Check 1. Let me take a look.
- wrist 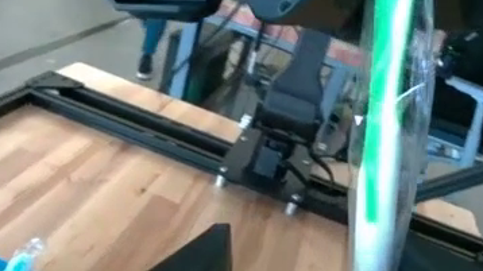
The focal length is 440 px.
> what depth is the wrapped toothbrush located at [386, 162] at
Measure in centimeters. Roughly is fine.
9 centimeters
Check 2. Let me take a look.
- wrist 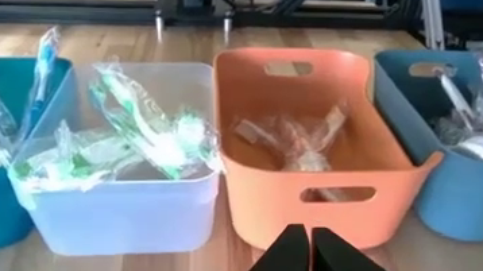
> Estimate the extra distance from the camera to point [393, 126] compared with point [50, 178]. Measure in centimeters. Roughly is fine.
11 centimeters
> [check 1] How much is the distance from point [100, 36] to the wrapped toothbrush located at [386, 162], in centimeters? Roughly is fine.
348 centimeters
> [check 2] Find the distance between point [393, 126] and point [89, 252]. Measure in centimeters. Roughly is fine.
25 centimeters
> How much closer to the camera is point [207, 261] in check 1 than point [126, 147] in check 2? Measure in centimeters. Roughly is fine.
21 centimeters
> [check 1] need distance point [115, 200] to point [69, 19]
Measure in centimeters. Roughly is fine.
328 centimeters
